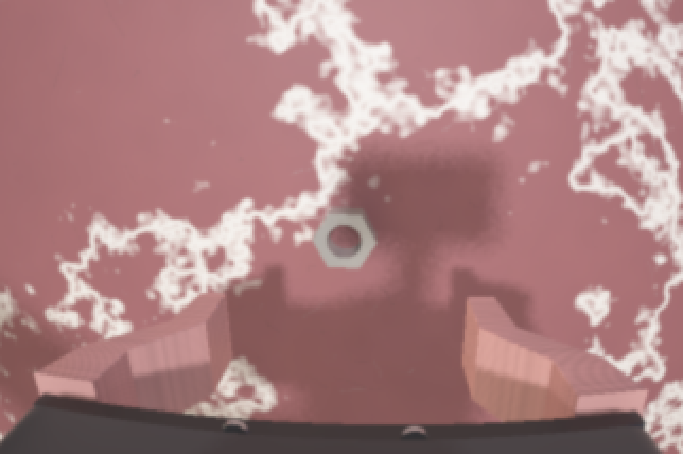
The straight-line distance between the gripper tips and the nut at (344, 253) is 3.6 in.
Compared with the fingertips, the spot at (77, 79) sits off to the side by 5.7 in left.
The range from the camera to the spot at (590, 323) is 10.4 in.
The approach depth from the fingertips to the spot at (438, 242) is about 3.9 in.
From the hand's current position, the spot at (590, 323) is to the right.
